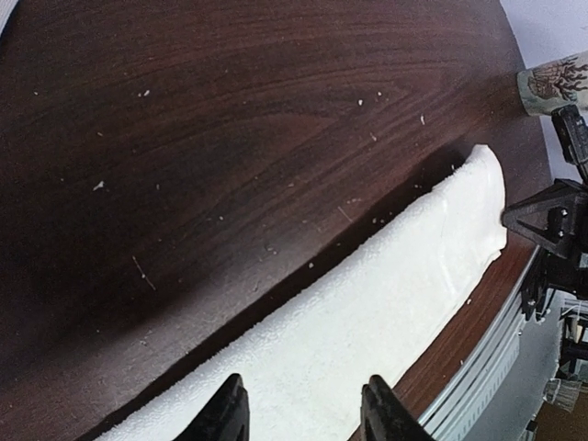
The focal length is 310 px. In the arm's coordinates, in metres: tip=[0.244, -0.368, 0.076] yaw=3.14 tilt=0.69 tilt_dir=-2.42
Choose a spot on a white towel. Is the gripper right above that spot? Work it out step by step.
White towel: at (368, 319)
Going straight down, the gripper lands at: (238, 335)
Offset right in the picture ≈ 0.084 m
Offset up in the picture ≈ -0.003 m
Picture right, in the arm's axes = (cos(yaw), sin(yaw)) = (cos(3.14), sin(3.14)) = (-1.000, 0.002)
Picture up, in the arm's axes = (-sin(yaw), cos(yaw)) = (-0.002, -1.000)
Move = offset right · picture right + offset up · picture up = 0.084 · (-1.000, 0.002) + (-0.003) · (-0.002, -1.000) = (-0.084, 0.003) m
Goal = tip + move = (0.244, -0.368) + (-0.084, 0.003) = (0.160, -0.365) m
Distance to move = √((-0.084)² + 0.003²) = 0.084 m
Lined up (within 0.02 m)? 0.084 ≥ 0.02, so no
